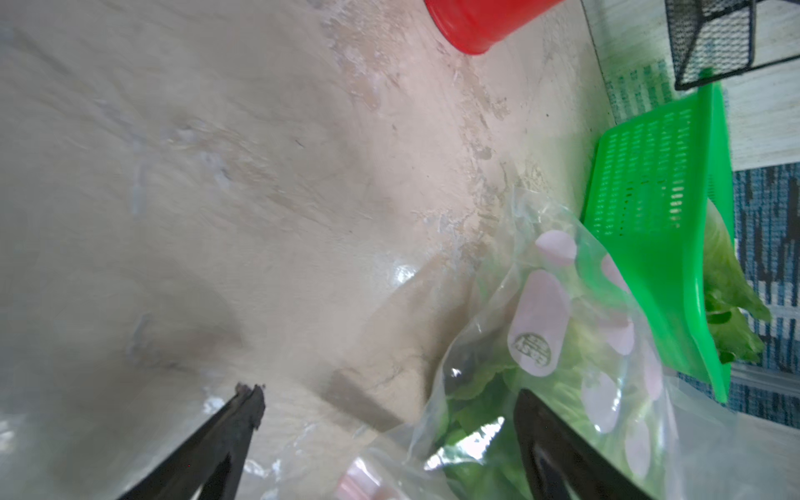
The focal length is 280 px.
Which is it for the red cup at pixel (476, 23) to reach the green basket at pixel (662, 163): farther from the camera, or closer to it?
farther
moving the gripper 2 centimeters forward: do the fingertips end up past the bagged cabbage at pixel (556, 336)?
nope
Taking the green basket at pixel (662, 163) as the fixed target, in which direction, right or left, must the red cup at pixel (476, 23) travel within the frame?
right
